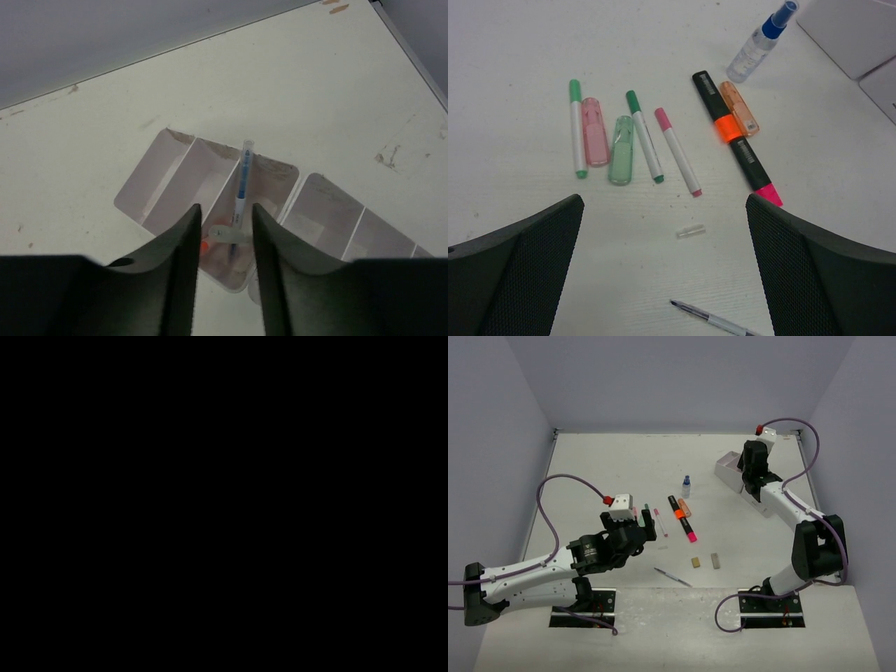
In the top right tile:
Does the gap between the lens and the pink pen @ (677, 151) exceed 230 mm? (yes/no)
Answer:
yes
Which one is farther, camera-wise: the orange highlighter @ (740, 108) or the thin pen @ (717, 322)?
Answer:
orange highlighter
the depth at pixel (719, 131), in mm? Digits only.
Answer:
365
